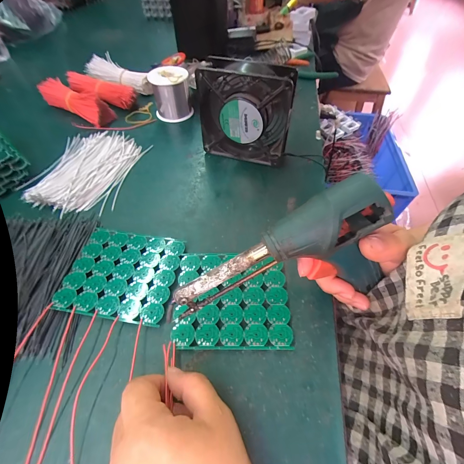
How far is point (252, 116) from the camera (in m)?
0.327
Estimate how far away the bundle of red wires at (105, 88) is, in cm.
47.8
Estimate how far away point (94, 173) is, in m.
0.353
